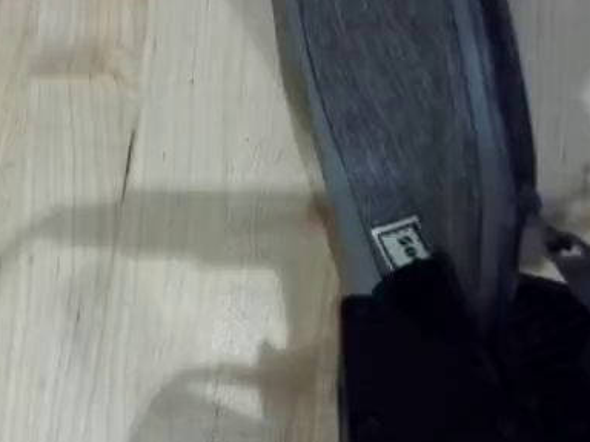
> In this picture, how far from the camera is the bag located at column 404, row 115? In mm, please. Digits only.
188
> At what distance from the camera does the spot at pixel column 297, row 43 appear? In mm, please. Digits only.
218
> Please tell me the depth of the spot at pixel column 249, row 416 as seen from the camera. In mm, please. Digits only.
241
